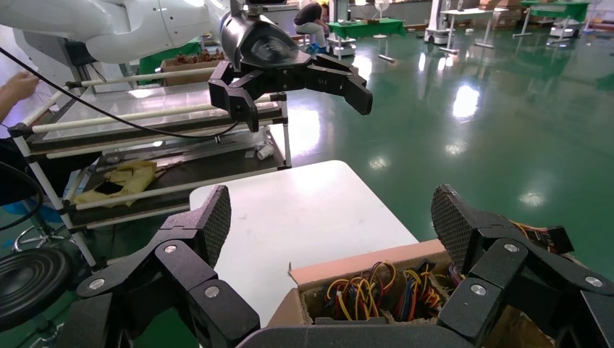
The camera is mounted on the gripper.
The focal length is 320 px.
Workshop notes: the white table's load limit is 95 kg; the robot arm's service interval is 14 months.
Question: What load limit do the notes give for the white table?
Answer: 95 kg

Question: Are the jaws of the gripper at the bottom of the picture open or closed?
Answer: The gripper's jaws are wide open.

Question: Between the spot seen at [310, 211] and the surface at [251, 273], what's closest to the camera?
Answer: The surface at [251, 273].

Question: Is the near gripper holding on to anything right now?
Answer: No, there is nothing held between its jaws.

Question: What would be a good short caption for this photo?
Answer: Robot grippers over a white table in a workshop

